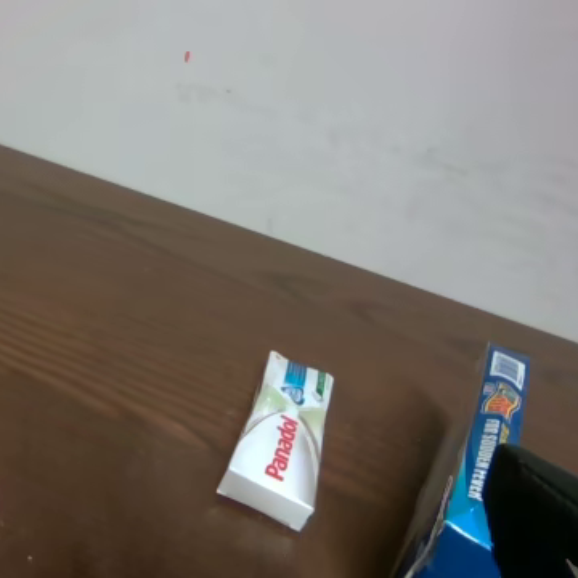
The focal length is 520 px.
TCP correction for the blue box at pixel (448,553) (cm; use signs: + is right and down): [8, 10]
